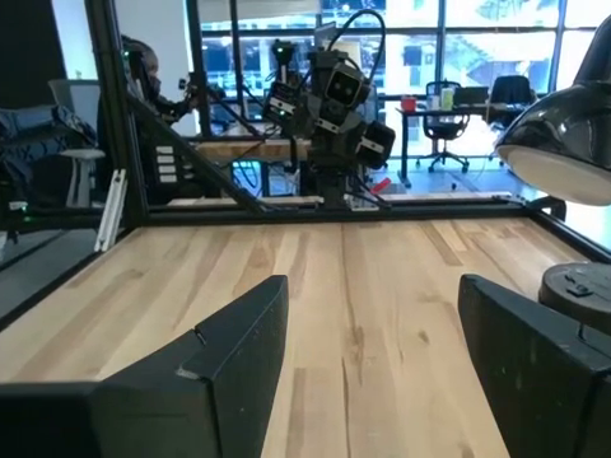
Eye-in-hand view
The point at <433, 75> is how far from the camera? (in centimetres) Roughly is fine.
424 cm.
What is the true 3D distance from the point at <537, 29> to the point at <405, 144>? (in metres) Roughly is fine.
1.73 m.
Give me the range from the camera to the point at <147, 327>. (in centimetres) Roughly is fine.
46 cm.
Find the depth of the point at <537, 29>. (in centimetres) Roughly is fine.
395 cm.
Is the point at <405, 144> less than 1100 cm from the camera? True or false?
True.
